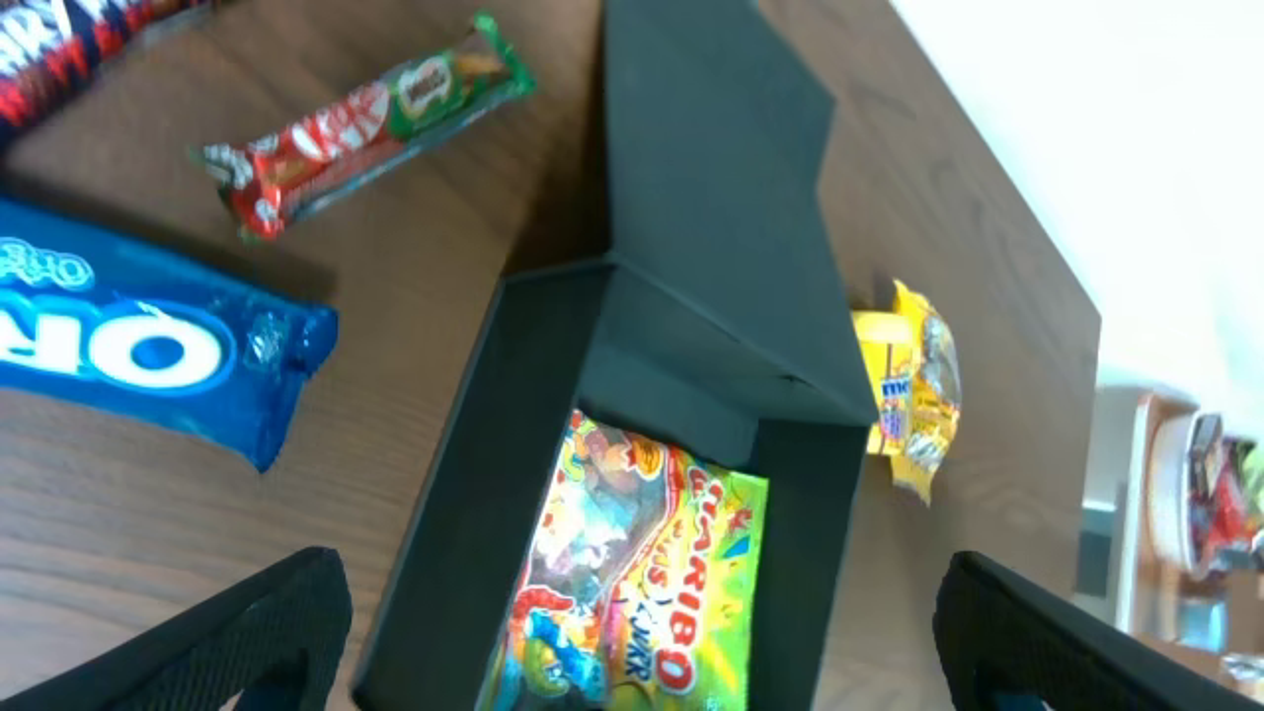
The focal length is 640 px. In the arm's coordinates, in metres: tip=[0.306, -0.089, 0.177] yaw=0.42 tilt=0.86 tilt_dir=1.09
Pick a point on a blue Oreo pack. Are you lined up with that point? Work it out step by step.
Blue Oreo pack: at (143, 336)
Going straight down, the gripper lands at: (289, 457)
Gap right in the picture ≈ -0.048 m
Gap up in the picture ≈ 0.040 m
Picture right, in the arm's axes = (cos(yaw), sin(yaw)) = (cos(0.42), sin(0.42)) = (0.913, 0.408)
Picture up, in the arm's axes = (-sin(yaw), cos(yaw)) = (-0.408, 0.913)
Move = gap right · picture right + gap up · picture up = -0.048 · (0.913, 0.408) + 0.040 · (-0.408, 0.913) = (-0.060, 0.017) m
Goal = tip + move = (0.306, -0.089) + (-0.060, 0.017) = (0.246, -0.072) m
Distance to move = √((-0.060)² + 0.017²) = 0.062 m
Lined up (within 0.02 m)? 0.062 ≥ 0.02, so no
